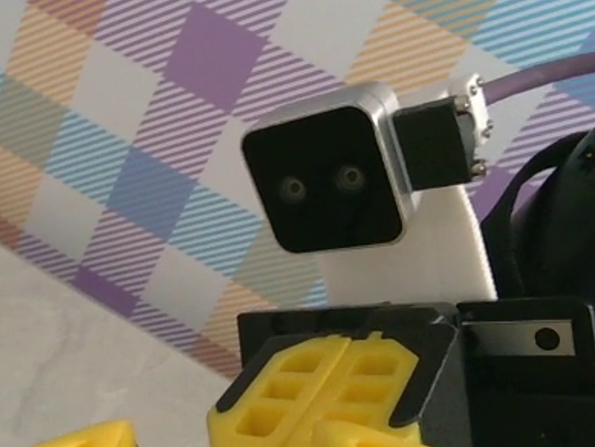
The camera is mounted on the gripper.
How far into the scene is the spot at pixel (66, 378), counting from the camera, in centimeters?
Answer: Roughly 55.1 centimeters from the viewpoint.
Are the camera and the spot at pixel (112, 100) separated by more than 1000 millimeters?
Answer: Nope.
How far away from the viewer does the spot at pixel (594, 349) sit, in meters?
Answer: I'd estimate 0.161 meters.
